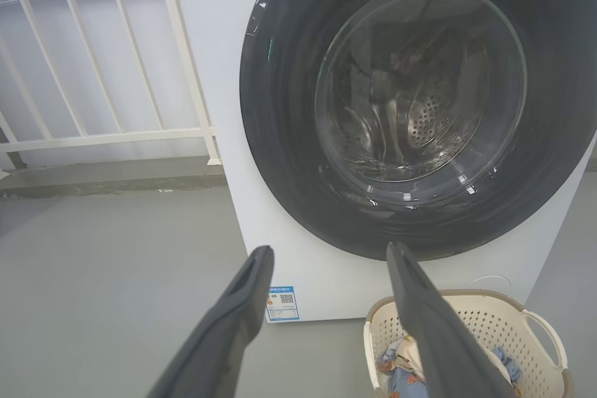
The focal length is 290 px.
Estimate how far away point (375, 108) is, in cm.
44.2
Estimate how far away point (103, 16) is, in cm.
95.8
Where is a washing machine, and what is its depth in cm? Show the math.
Location: (407, 109)
Edge pixels: (222, 160), (588, 154)
Apparent span = sqrt((588 - 222)^2 + (160 - 154)^2) = 366 px
Real span ≈ 52.1 cm
Depth = focal length * real span / apparent span = 290 * 52.1 / 366 = 41.3 cm
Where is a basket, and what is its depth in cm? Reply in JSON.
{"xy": [493, 316], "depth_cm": 52.7}
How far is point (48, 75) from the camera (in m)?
1.033
